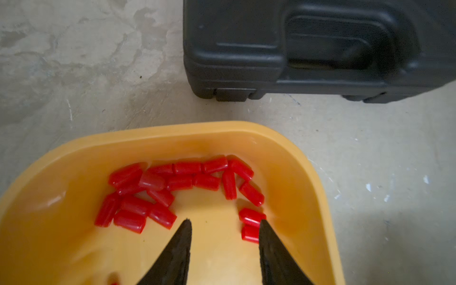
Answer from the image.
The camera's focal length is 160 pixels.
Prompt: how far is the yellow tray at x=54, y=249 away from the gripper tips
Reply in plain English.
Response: 105 mm from the fingertips.

